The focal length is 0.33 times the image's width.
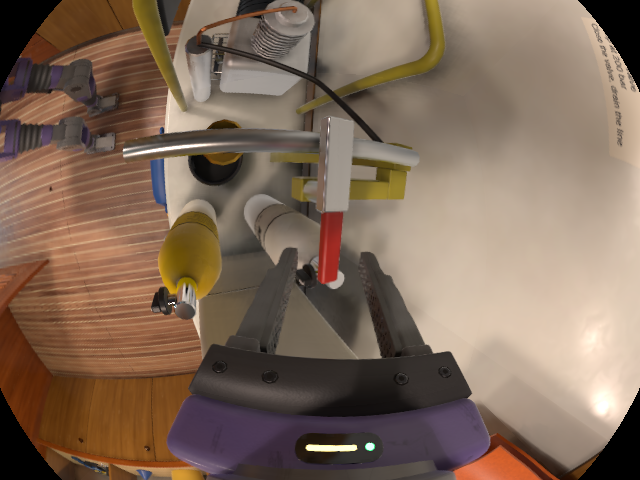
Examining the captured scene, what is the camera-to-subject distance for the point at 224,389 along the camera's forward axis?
42mm

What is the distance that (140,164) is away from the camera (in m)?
0.695

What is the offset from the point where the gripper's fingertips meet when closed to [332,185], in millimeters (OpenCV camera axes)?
(2, -52, -26)

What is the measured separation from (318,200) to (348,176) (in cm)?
2.8

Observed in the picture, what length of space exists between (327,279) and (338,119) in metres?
0.120

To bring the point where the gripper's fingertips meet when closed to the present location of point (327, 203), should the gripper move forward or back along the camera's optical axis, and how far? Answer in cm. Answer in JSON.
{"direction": "back", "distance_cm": 2.3}

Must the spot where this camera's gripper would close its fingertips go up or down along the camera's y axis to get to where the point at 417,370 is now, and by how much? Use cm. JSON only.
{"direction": "down", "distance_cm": 2.4}

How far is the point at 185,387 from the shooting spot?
1021mm

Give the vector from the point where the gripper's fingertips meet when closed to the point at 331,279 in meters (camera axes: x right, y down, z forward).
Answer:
(0.002, 0.017, 0.003)

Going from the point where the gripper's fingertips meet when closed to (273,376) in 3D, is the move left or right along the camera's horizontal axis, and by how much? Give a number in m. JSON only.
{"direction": "left", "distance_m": 0.020}

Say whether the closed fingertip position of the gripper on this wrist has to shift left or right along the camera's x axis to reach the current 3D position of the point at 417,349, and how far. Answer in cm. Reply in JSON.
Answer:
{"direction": "right", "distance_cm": 3.1}

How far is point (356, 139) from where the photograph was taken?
163 mm

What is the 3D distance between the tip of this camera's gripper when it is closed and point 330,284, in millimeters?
127

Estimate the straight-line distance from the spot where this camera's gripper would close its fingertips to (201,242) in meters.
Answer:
0.217

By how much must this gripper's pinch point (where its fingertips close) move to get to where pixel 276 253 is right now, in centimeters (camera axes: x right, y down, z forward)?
(-8.1, 0.8, 18.8)

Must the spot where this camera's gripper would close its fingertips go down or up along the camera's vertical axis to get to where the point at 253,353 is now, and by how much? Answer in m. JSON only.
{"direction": "down", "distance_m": 0.019}

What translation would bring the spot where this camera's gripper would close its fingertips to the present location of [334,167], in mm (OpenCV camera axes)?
(3, -64, -30)

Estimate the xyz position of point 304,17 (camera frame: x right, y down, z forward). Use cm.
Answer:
(-2.7, -39.5, 22.7)

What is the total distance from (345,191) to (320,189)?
0.018 metres

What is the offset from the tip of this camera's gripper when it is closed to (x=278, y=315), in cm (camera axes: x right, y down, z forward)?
(-2.6, 2.0, -7.3)
